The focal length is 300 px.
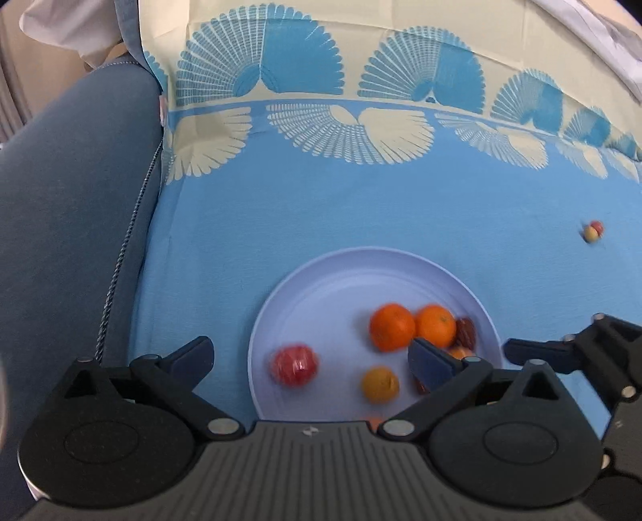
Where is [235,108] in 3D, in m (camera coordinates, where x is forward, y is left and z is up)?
(0.399, 0.118, 0.244)

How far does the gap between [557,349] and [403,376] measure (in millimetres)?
118

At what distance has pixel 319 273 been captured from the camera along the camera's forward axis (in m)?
0.247

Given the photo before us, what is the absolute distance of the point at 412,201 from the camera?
0.338m

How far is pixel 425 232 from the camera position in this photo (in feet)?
1.014

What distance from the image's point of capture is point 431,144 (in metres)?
0.415

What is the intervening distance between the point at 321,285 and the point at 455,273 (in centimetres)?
14.0

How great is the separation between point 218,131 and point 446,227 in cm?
34.6

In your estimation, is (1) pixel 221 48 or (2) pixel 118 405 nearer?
(2) pixel 118 405

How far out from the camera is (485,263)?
28.4 centimetres

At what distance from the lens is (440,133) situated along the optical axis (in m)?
0.436

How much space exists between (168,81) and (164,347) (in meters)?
0.374

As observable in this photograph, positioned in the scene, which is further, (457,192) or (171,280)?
(457,192)

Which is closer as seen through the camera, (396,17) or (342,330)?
(342,330)

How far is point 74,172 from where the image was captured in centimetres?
18.1

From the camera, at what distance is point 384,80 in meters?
0.420

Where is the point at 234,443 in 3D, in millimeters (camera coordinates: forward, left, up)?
(54, 17, -37)

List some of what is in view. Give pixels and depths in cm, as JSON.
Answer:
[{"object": "red fruit", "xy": [295, 364], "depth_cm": 18.8}, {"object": "pale lilac plate", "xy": [321, 277], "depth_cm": 24.7}, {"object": "small yellow-orange fruit", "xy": [379, 384], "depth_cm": 19.3}]
